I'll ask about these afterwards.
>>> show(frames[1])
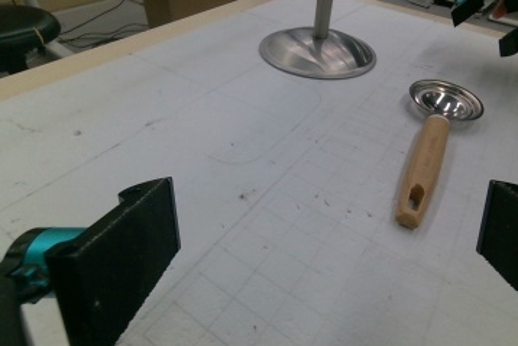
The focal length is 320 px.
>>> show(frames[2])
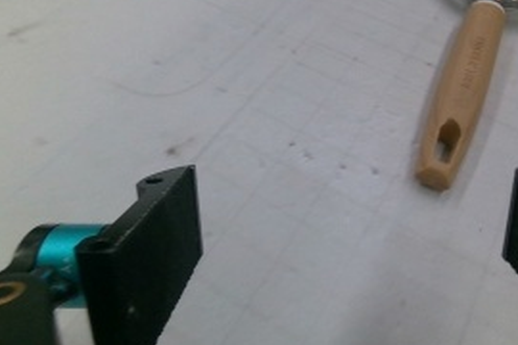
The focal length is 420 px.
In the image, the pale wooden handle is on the right.
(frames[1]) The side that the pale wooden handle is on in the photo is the right.
